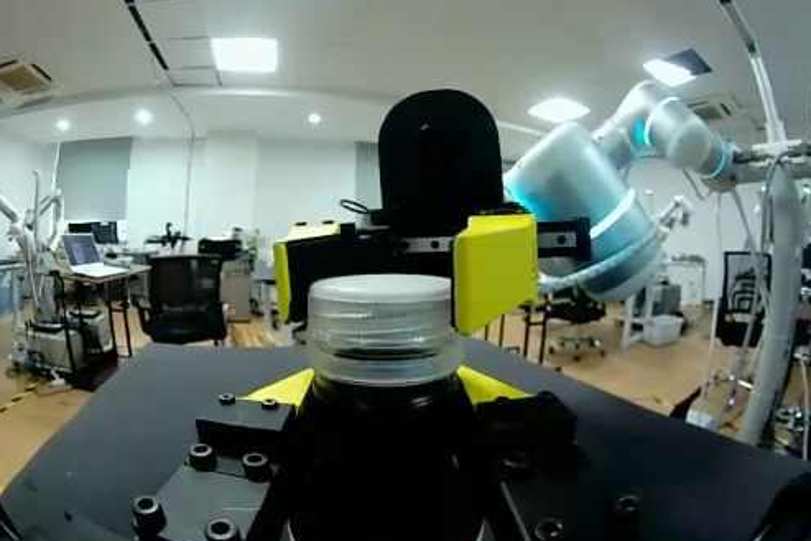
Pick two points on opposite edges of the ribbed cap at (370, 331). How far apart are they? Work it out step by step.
Physical span ≈ 4.1 cm
Edges: (308, 331), (456, 331)
Span in pixels = 456 - 308 = 148 px
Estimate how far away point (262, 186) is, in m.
3.469
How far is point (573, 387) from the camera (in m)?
0.424
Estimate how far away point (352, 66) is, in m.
2.391
